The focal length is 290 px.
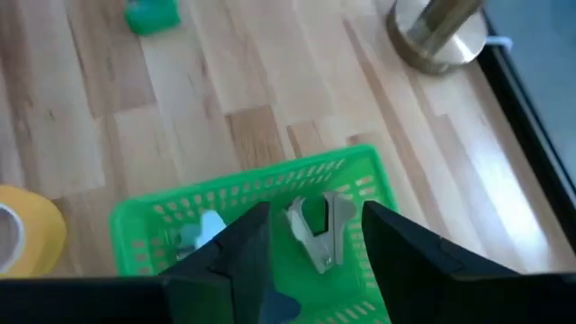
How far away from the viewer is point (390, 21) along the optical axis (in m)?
0.290

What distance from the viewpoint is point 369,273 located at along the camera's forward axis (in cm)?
21.2

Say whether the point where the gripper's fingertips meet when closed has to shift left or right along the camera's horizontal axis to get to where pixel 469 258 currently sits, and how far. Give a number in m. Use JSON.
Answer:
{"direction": "right", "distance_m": 0.028}

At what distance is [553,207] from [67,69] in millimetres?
441

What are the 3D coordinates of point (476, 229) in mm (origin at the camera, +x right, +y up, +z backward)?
(164, -60, -260)

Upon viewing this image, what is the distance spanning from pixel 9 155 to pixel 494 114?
0.409 meters

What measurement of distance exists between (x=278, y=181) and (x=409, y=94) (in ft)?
0.574

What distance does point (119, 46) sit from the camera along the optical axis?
0.723ft

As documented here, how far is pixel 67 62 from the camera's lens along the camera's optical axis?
0.681ft

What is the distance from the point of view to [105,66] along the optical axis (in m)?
0.214

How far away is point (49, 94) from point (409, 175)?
0.929 ft

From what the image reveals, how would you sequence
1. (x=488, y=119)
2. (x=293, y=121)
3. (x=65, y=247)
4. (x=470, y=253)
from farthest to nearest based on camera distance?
1. (x=488, y=119)
2. (x=293, y=121)
3. (x=65, y=247)
4. (x=470, y=253)

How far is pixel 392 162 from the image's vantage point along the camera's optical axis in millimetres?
256

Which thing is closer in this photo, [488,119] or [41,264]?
[41,264]

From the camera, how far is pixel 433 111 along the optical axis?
0.922ft

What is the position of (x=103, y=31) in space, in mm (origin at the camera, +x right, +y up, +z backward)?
(-145, 99, -220)

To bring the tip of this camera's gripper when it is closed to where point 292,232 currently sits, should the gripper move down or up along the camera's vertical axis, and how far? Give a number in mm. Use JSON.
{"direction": "down", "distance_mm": 28}

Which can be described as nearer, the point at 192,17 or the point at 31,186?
the point at 31,186

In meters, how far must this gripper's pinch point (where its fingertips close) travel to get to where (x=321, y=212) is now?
0.102

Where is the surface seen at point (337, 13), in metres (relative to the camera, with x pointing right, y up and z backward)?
(0.043, 0.144, -0.282)

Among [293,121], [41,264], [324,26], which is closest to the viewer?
[41,264]

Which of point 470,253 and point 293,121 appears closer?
point 470,253

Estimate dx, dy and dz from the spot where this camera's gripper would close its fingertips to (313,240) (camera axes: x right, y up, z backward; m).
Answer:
(0.003, -0.035, -0.089)

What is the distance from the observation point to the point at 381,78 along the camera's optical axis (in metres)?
0.275

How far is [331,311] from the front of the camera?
0.205 meters

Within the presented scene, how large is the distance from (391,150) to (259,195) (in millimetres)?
133

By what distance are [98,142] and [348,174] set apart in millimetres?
173
